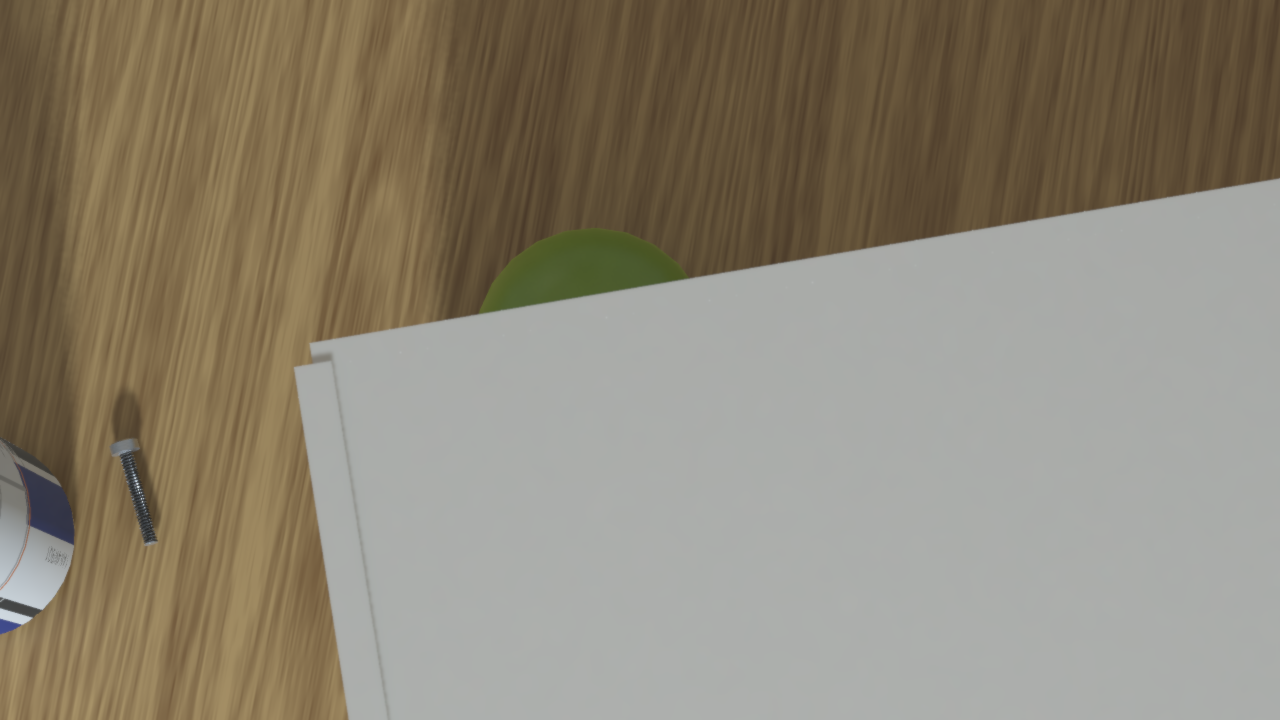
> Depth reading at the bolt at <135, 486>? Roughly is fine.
Around 29 inches.
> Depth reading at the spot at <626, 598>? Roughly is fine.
Around 17 inches.
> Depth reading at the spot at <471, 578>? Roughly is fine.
Around 17 inches.
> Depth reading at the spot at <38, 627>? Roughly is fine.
Around 29 inches.
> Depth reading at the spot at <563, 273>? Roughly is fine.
Around 28 inches.
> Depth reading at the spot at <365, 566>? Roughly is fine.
Around 18 inches.
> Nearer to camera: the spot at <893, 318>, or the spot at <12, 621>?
The spot at <893, 318>, by the look of it.
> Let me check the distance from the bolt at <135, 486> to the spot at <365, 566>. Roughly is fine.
My estimate is 12 inches.
